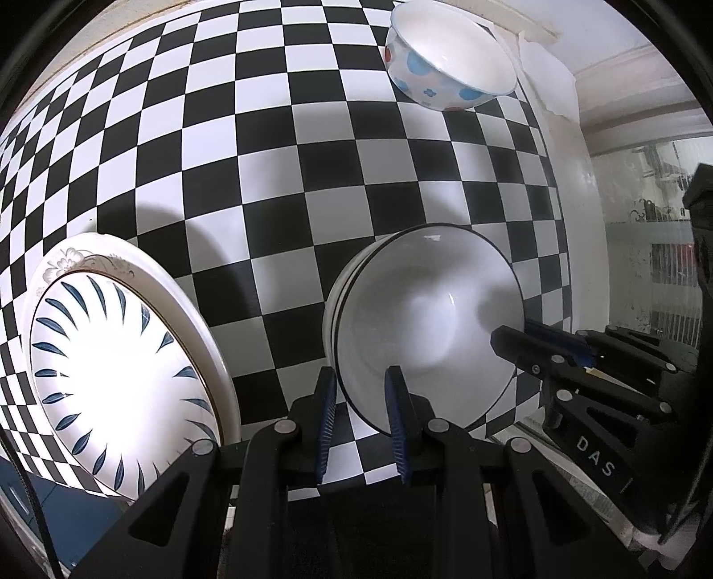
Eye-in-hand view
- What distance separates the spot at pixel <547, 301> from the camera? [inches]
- About 9.9 inches from the camera.
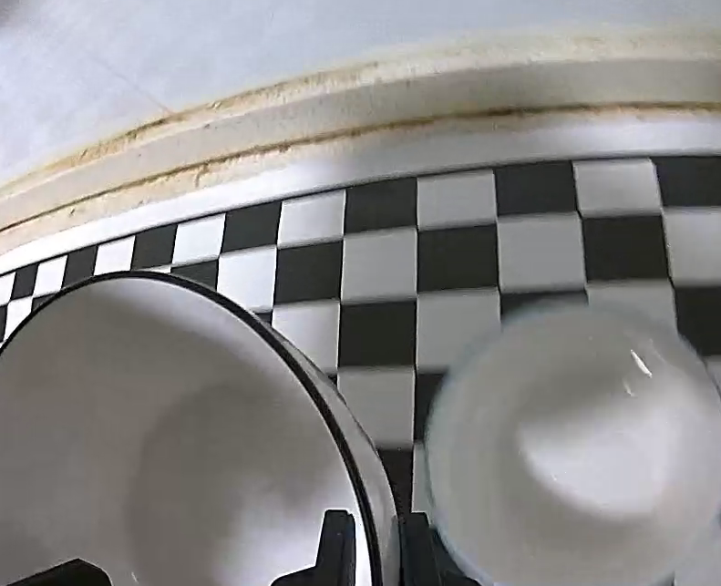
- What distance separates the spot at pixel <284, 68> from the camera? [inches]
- About 11.9 inches from the camera.
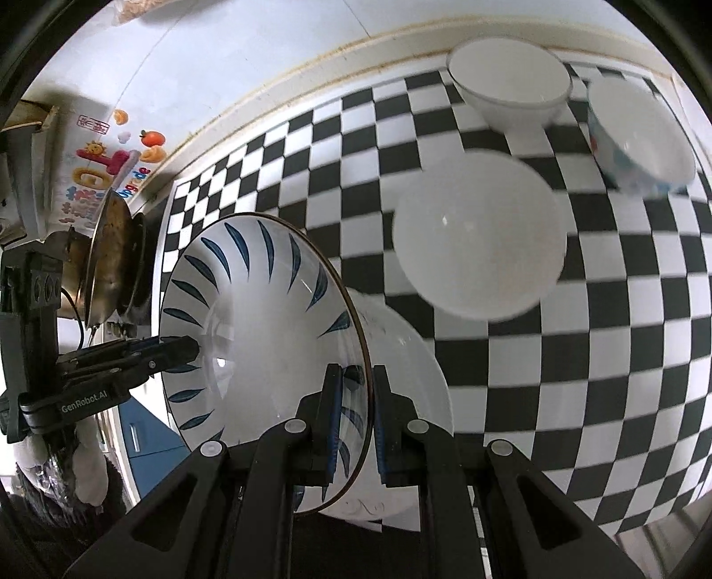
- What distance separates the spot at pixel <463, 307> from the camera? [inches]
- About 6.2 inches from the camera.
